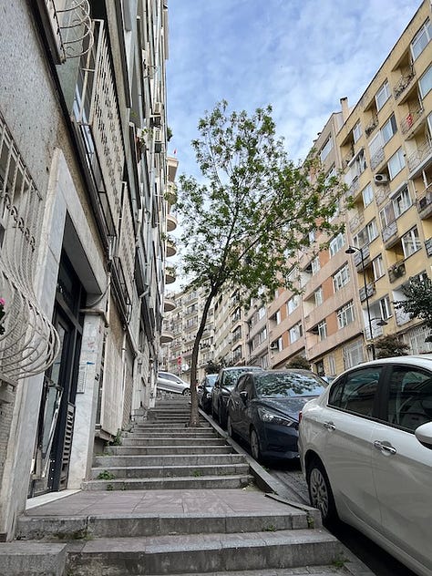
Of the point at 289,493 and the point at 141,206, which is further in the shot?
the point at 141,206

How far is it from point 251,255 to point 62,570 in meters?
11.9

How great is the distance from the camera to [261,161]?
45.9 feet

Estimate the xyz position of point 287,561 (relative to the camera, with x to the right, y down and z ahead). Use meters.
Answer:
(0.63, 2.42, 3.93)

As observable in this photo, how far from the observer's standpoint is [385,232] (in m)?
26.3

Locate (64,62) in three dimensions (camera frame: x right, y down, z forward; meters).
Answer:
(-1.57, -2.33, 4.59)

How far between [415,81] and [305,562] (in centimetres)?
2681

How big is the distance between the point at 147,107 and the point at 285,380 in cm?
1012

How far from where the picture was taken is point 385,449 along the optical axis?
11.3ft

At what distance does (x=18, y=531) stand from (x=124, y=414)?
7525mm

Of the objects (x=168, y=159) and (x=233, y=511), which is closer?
(x=233, y=511)

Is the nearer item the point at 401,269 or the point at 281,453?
the point at 281,453

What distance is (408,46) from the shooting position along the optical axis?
25.4 m

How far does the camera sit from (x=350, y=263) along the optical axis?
96.9 ft

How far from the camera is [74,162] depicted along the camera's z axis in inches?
218

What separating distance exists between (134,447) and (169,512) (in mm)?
4223

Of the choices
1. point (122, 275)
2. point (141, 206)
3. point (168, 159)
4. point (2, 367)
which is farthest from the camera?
point (168, 159)

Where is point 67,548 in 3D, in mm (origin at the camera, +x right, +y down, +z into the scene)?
(-1253, 2201, 3758)

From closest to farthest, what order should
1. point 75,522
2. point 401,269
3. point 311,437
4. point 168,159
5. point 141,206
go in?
point 75,522
point 311,437
point 141,206
point 401,269
point 168,159

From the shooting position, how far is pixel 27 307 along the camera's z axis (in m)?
3.11

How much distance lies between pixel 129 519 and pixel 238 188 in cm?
1114

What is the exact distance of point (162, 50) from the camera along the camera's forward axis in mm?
24188

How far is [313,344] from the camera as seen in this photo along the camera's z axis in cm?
3478
